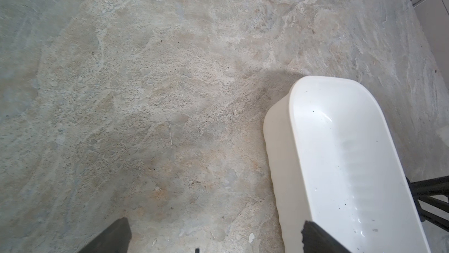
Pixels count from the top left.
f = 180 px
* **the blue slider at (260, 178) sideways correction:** Not visible.
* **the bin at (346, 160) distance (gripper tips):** 0.267 m.
